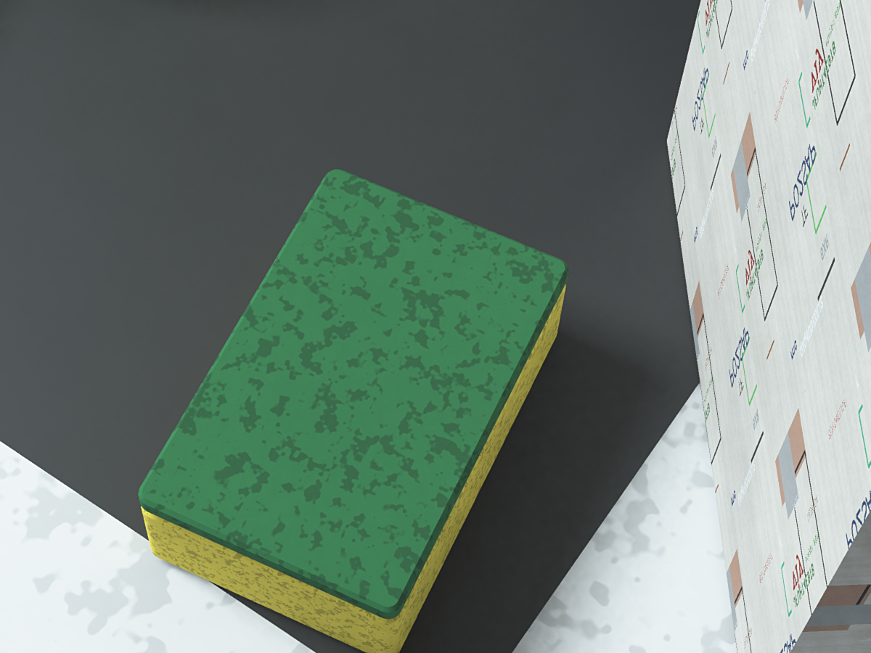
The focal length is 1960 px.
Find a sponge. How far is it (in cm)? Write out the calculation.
Location: (355, 412)
Endpoints: (254, 601), (447, 213)
Span in pixels = √((447 - 254)² + (601 - 213)²) = 433 px
Physical span ≈ 10.7 cm
Depth = focal length · physical span / span in pixels = 1960 · 10.7 / 433 = 48.4 cm
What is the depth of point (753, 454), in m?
0.449
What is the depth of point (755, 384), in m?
0.444
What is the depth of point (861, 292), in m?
0.354
